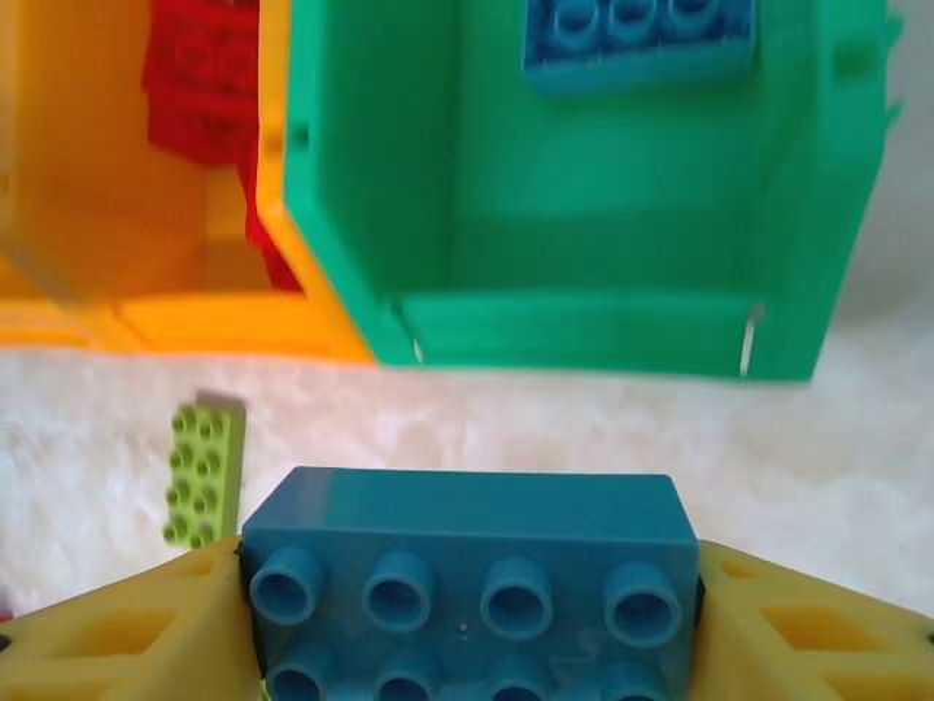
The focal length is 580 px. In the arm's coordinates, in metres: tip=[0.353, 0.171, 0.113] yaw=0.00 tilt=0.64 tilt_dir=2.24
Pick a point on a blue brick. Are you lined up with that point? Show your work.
Blue brick: at (467, 517)
Where the gripper would land if lowered straight down: (471, 573)
Offset right in the picture: about 0.006 m
Offset up in the picture: about 0.013 m
Picture right, in the arm's axes = (cos(yaw), sin(yaw)) = (cos(0.00), sin(0.00)) = (1.000, 0.000)
Picture up, in the arm's axes = (-sin(yaw), cos(yaw)) = (0.000, 1.000)
Move = offset right * picture right + offset up * picture up = 0.006 * (1.000, 0.000) + 0.013 * (0.000, 1.000) = (0.006, 0.013) m
Target = tip + move = (0.353, 0.171) + (0.006, 0.013) = (0.359, 0.184) m
Distance to move = sqrt(0.006^2 + 0.013^2) = 0.014 m
Lined up (within 0.02 m)? 0.014 < 0.02, so yes
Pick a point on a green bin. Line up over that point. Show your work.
Green bin: at (584, 329)
Where the gripper would land if lowered straight down: (471, 573)
Offset right in the picture: about 0.005 m
Offset up in the picture: about 0.045 m
Picture right, in the arm's axes = (cos(yaw), sin(yaw)) = (cos(0.00), sin(0.00)) = (1.000, 0.000)
Picture up, in the arm's axes = (-sin(yaw), cos(yaw)) = (0.000, 1.000)
Move = offset right * picture right + offset up * picture up = 0.005 * (1.000, 0.000) + 0.045 * (0.000, 1.000) = (0.005, 0.045) m
Target = tip + move = (0.353, 0.171) + (0.005, 0.045) = (0.358, 0.216) m
Distance to move = sqrt(0.005^2 + 0.045^2) = 0.045 m
Lined up to begin with (within 0.02 m)? 0.045 >= 0.02, so no
